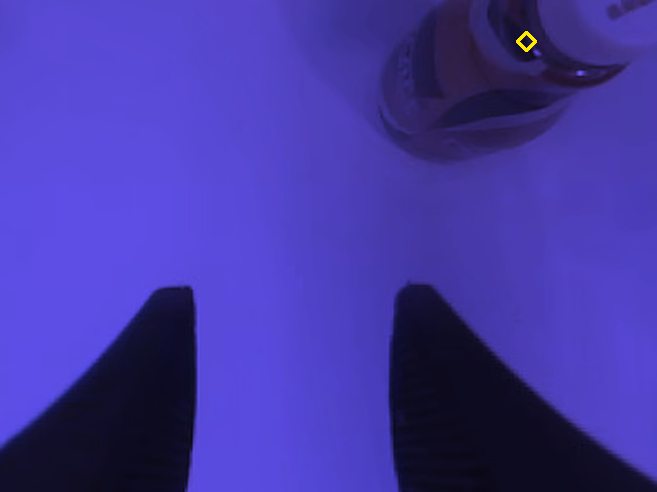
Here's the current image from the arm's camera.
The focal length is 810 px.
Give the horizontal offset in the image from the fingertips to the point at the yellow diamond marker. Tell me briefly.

Close to 6.5 cm right.

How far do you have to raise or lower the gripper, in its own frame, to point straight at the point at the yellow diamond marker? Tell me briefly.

Just 1.6 cm up.

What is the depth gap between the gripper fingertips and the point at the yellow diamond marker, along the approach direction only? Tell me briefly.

Still 11.5 cm.

